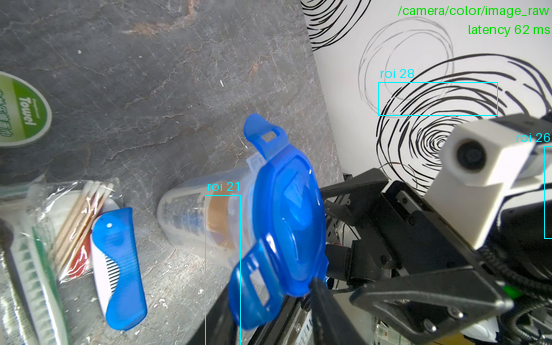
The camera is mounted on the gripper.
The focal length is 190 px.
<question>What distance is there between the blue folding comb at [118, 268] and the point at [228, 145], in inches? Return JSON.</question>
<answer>{"value_in": 6.6}</answer>
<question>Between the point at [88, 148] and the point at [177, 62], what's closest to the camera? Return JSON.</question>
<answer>{"value": "point at [88, 148]"}</answer>
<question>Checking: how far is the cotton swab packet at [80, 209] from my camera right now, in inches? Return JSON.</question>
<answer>{"value_in": 5.9}</answer>
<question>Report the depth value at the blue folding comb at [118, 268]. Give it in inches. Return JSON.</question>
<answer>{"value_in": 6.4}</answer>
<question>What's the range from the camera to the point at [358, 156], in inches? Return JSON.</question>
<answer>{"value_in": 23.6}</answer>
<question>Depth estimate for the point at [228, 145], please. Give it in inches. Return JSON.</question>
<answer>{"value_in": 10.6}</answer>
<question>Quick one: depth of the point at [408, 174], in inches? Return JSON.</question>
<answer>{"value_in": 21.5}</answer>
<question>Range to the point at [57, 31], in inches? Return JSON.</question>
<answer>{"value_in": 6.0}</answer>
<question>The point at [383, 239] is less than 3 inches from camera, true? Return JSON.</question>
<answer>{"value": false}</answer>
